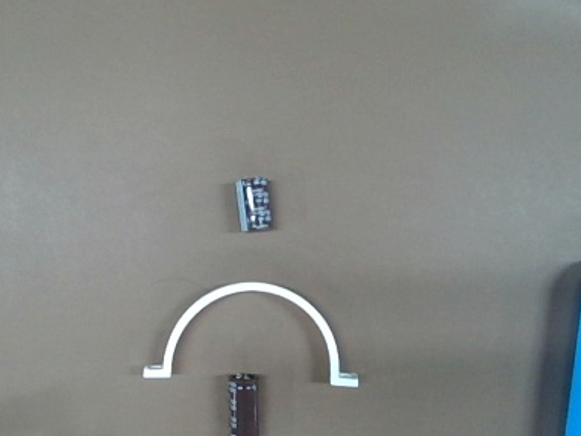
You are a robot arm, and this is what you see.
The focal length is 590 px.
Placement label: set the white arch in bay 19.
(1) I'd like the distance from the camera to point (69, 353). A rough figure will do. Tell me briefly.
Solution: I'd estimate 53 cm.
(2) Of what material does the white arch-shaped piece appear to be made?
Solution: Apparently plastic
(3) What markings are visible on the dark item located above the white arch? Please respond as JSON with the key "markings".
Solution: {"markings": "pale printed characters and a light stripe"}
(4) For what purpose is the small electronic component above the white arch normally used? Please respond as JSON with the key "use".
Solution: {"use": "storing and releasing electrical charge in a circuit"}
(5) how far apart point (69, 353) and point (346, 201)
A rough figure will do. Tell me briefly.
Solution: I get 30 cm.
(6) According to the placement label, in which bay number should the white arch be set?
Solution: The white arch should be set in bay 19.
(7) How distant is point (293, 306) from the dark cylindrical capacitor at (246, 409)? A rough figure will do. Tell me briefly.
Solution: roughly 11 cm
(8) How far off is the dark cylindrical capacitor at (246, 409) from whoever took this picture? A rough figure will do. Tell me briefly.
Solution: Looks like 52 cm.
